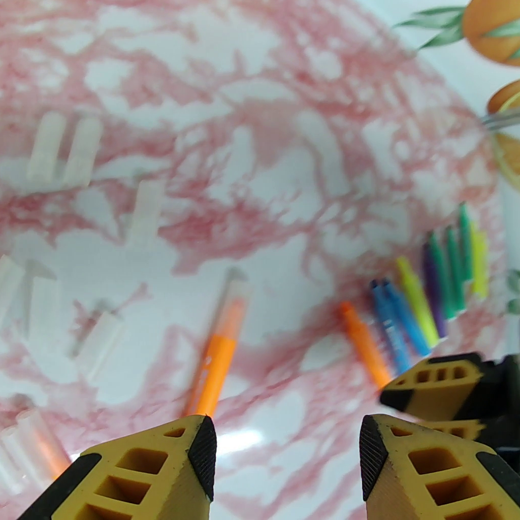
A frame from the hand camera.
In photo terms, if a rope tied to the yellow marker at [411, 284] is pulled leftwards, does the yellow marker at [411, 284] move away from the centre or toward the centre? -> toward the centre
If someone meant to list the pen cap at [237, 295] and the yellow marker at [411, 284] from left to right but mistakenly went right to left, which would they name first, the yellow marker at [411, 284] or the pen cap at [237, 295]? -> the yellow marker
Which object has less sideways clearance from the picture's left border, the pen cap at [237, 295] or the purple marker at [431, 277]? -> the pen cap
In an unaltered print of this photo, which half, left or right, should you tell a friend to check for the purple marker at [431, 277]? -> right
Considering only the yellow marker at [411, 284] and the pen cap at [237, 295], is the yellow marker at [411, 284] in the background or the foreground? -> the background
